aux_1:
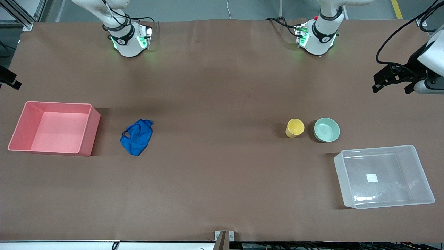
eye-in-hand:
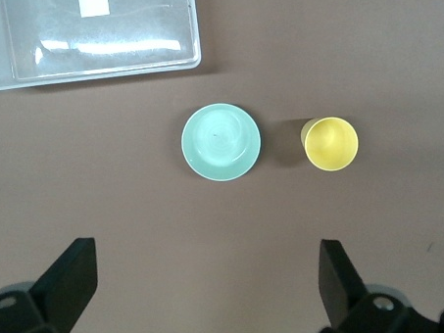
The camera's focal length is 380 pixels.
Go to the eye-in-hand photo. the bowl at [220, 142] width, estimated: 0.12 m
